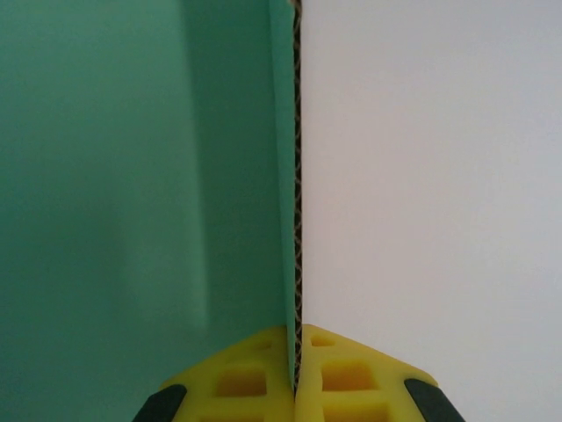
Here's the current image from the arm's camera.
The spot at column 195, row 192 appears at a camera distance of 0.078 meters.
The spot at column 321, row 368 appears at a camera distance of 0.070 meters.
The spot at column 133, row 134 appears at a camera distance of 0.075 meters.
